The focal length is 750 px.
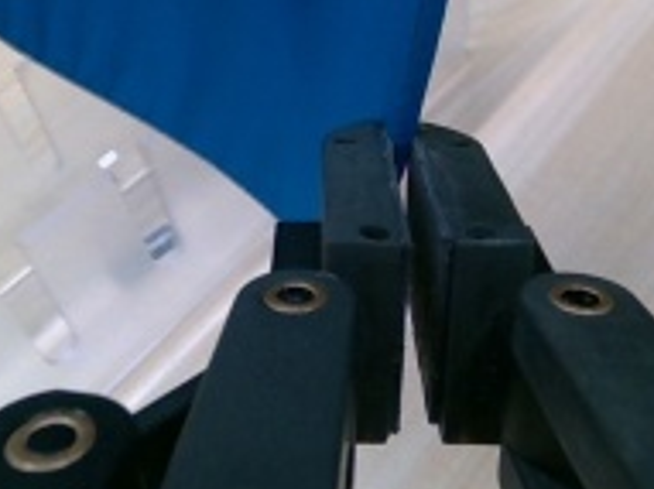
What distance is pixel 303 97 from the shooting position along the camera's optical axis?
16.1 centimetres

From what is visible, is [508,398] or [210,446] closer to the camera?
[210,446]

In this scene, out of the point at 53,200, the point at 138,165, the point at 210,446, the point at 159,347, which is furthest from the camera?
the point at 53,200

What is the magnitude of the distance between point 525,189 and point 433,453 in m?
0.095

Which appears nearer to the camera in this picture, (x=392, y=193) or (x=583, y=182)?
(x=392, y=193)

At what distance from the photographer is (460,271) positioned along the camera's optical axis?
8.3 centimetres

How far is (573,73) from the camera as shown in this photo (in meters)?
0.276

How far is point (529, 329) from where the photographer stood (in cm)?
7.5

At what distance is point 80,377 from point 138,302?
1.02 inches

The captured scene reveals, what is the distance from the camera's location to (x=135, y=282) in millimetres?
215

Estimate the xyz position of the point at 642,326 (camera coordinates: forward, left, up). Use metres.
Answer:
(0.072, -0.030, -0.008)

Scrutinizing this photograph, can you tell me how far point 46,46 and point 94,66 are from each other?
0.013 meters

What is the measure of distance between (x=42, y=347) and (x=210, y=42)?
92 millimetres

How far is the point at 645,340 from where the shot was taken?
0.070 metres

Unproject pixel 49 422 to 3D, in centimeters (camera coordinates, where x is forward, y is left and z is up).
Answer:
(6.4, 2.3, -1.5)

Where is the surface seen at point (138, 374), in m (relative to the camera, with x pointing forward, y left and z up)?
(0.231, 0.057, -0.039)

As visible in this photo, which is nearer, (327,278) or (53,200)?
(327,278)

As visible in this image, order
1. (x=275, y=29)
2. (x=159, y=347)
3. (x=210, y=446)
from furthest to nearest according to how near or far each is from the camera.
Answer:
1. (x=159, y=347)
2. (x=275, y=29)
3. (x=210, y=446)

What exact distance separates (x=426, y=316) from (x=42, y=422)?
0.153 feet

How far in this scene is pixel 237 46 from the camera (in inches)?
6.61

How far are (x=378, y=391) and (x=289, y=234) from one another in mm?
26

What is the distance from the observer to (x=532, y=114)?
26.7 centimetres

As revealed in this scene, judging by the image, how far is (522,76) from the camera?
0.279m
